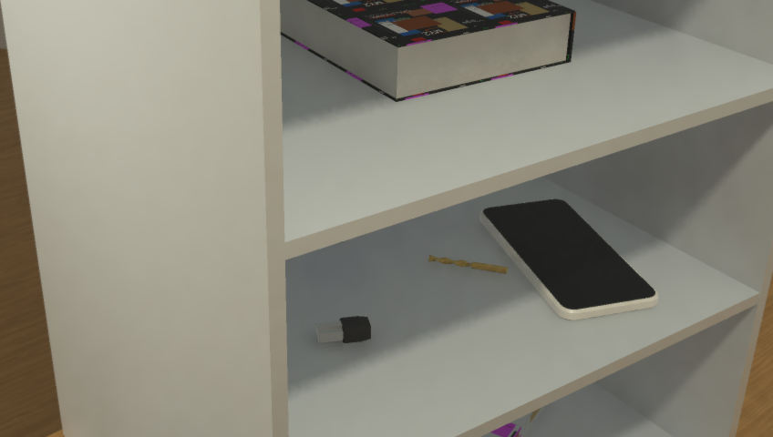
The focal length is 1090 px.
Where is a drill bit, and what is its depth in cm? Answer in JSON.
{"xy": [471, 265], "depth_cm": 74.2}
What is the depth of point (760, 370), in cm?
92.8
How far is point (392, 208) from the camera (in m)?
0.49
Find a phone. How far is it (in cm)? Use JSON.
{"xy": [567, 259], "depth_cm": 74.2}
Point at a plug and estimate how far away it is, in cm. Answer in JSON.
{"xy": [345, 330], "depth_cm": 65.6}
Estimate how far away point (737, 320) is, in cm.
74.9
